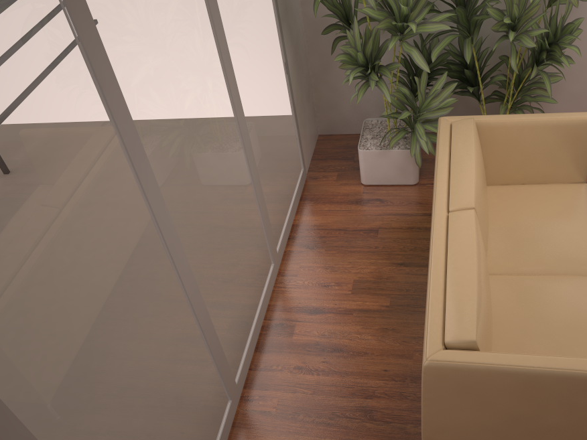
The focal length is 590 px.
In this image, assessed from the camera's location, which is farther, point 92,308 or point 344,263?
point 344,263

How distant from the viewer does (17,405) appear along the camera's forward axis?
1503 mm

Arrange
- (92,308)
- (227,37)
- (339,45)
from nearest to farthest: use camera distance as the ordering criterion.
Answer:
1. (92,308)
2. (227,37)
3. (339,45)

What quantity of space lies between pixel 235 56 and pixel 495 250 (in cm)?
170

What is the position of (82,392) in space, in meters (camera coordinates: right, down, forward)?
(-0.65, 0.53, 1.78)

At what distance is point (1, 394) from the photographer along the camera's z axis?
4.75 ft

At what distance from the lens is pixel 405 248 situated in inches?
153

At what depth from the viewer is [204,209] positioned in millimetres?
2696

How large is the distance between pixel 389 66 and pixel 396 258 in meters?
1.21

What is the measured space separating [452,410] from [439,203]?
3.37 feet

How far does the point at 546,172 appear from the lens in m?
3.50

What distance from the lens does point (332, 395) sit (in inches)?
122

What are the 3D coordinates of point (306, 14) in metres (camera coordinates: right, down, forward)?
(0.10, -1.48, 4.44)

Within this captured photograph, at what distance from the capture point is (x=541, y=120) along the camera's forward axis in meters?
3.36

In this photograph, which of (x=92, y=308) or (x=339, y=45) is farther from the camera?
(x=339, y=45)

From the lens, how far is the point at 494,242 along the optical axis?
323 cm

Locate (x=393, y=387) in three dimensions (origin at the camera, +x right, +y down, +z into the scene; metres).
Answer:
(0.53, 0.89, 3.08)

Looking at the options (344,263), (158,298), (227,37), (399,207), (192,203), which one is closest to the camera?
(158,298)

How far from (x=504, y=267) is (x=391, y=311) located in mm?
719

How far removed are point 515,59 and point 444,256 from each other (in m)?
1.47

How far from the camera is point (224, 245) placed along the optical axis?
116 inches

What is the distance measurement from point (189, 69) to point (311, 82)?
7.69 feet

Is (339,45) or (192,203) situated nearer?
(192,203)
